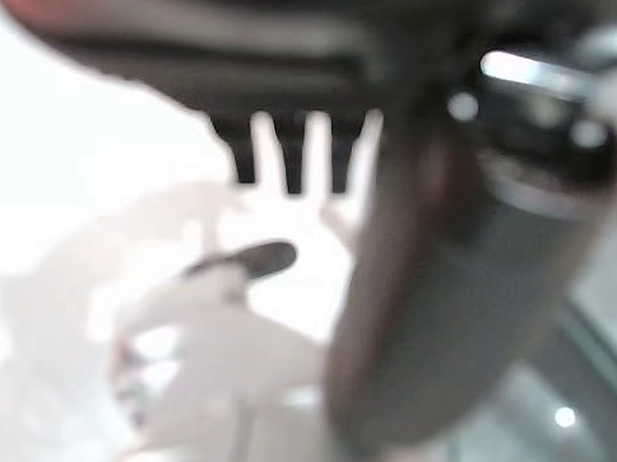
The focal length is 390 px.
- camera distance: the spot at (29, 379) less than the spot at (451, 418)?
- Nope.
- Is the separation between the spot at (362, 252) and the camera under 10cm?
- Yep.
- Find the distance between the spot at (362, 252) and the spot at (451, 418). (in centimeters) No need to be exact.
- Approximately 4cm.
- Tell me how far into the scene the spot at (479, 362) sits, measured from the camera. (in centimeters) No need to be exact.
- Approximately 6cm.
- Estimate depth: the spot at (504, 351). (in centimeters) No need to be exact.
- Approximately 6cm.
- Guess how far the spot at (292, 112) is from the lens. (in centimeters) No need to be exact.
- Approximately 6cm.
